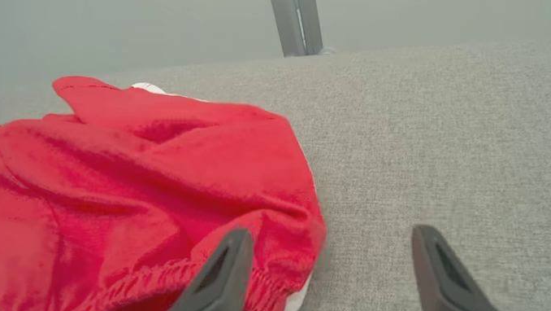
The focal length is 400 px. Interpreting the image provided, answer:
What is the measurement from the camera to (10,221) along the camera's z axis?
0.195 meters

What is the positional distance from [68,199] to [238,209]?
8.6 cm

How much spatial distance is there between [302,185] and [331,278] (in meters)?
0.043

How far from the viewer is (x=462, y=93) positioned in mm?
265

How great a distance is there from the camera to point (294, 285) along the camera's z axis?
0.148 meters

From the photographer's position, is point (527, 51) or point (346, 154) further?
point (527, 51)

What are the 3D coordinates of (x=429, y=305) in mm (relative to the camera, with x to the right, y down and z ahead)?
(33, 32, 81)

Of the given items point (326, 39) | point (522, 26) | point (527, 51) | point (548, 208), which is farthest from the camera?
point (326, 39)

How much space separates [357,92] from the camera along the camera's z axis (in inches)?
11.60

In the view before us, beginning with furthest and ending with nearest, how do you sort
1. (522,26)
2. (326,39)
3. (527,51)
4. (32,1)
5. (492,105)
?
(32,1)
(326,39)
(522,26)
(527,51)
(492,105)

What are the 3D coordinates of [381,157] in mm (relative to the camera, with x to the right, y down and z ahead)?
(60, 1, 223)

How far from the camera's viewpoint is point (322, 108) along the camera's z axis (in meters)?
0.282

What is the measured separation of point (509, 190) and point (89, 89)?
267mm

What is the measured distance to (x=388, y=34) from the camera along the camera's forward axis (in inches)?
26.31

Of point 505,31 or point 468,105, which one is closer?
point 468,105

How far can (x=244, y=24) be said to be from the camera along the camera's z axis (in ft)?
2.359

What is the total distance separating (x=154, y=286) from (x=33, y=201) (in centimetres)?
10.5

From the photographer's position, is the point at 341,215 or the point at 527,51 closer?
the point at 341,215

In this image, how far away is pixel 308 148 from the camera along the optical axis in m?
0.246

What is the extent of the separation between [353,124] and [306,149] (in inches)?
1.44

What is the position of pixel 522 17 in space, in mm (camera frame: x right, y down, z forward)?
(371, -208, 593)

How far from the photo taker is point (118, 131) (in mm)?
223

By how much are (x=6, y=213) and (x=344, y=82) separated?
0.229 metres
